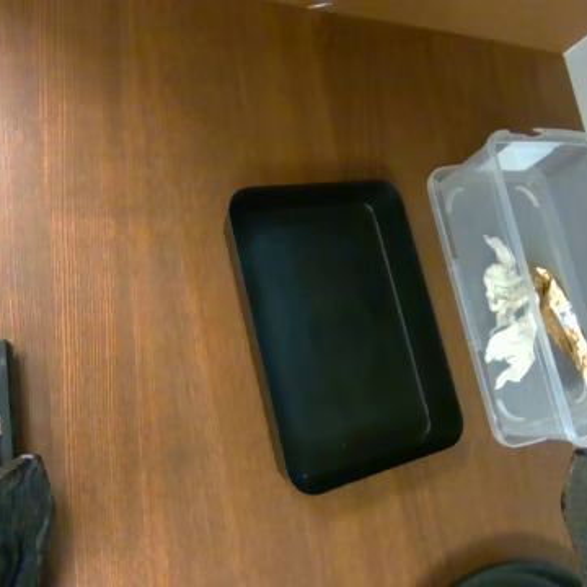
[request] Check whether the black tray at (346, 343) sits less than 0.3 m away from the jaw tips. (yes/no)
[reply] No.
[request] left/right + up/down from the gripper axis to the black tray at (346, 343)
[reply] 0.032 m right; 0.203 m down.
